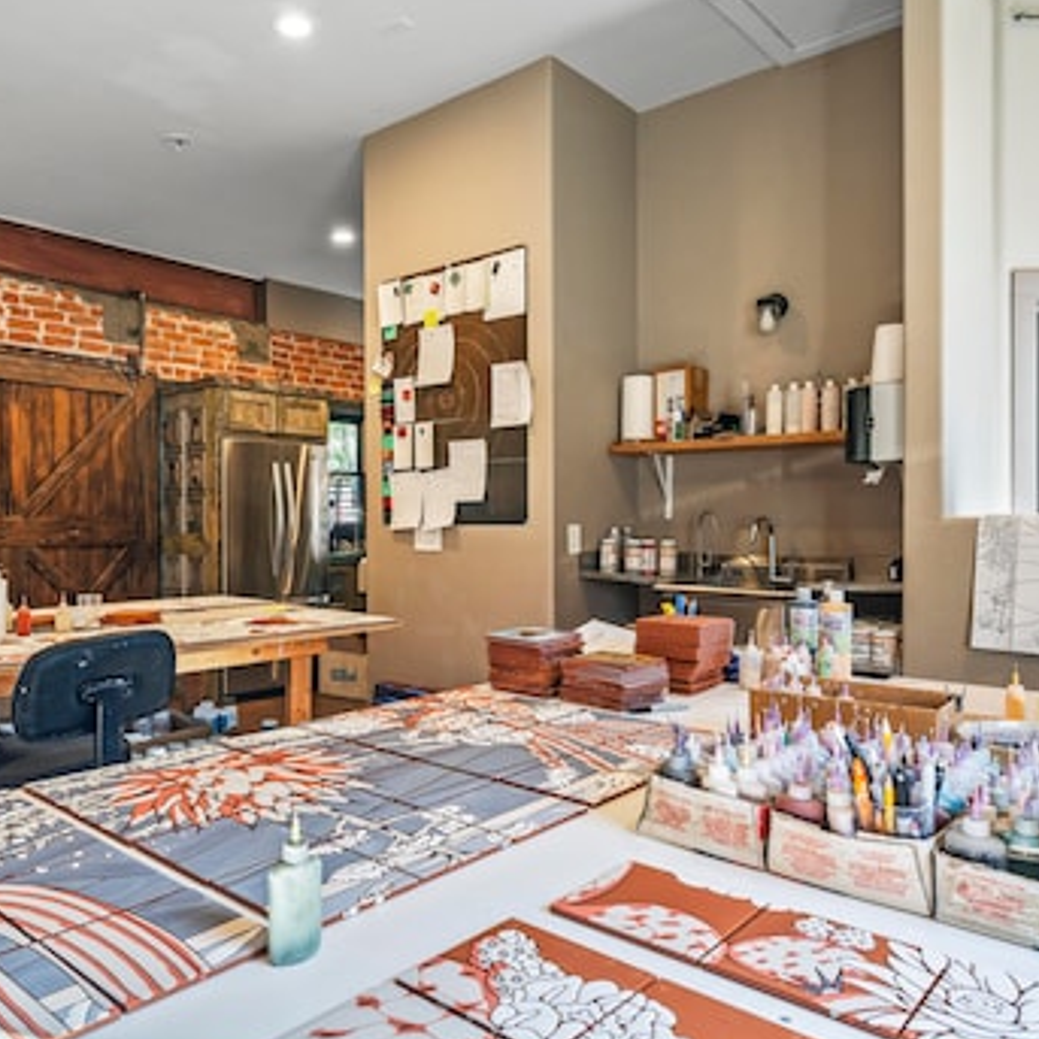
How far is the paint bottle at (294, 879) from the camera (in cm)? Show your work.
Edges: (294, 810), (294, 965)
Actual size ≈ 16.4 cm
Apparent size = 965 - 810 = 155 px
Focal length ≈ 900 px
Distance from the camera = focal length * actual size / apparent size = 900 * 16.4 / 155 = 95.2 cm
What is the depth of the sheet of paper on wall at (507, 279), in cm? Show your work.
Edges: (505, 251), (505, 318)
Actual size ≈ 28.5 cm
Apparent size = 318 - 251 = 67 px
Distance from the camera = focal length * actual size / apparent size = 900 * 28.5 / 67 = 382.8 cm
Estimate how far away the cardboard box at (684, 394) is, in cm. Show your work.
Edges: (688, 361), (688, 417)
Actual size ≈ 23.8 cm
Apparent size = 417 - 361 = 56 px
Distance from the camera = focal length * actual size / apparent size = 900 * 23.8 / 56 = 382.5 cm
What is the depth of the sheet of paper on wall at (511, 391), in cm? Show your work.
Edges: (510, 361), (510, 429)
Actual size ≈ 28.4 cm
Apparent size = 429 - 361 = 68 px
Distance from the camera = focal length * actual size / apparent size = 900 * 28.4 / 68 = 375.9 cm
